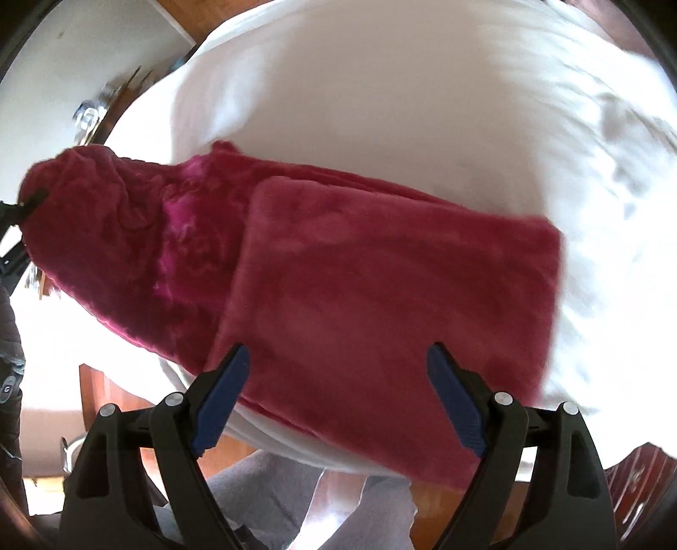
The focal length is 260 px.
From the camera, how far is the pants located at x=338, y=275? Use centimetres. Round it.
19 centimetres
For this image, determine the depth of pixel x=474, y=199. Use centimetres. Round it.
20 centimetres
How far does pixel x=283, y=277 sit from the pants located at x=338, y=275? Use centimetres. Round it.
4 centimetres
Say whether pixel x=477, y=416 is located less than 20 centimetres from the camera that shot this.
Yes
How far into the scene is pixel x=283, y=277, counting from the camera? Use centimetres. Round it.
20 centimetres
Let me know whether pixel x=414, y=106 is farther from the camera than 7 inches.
Yes
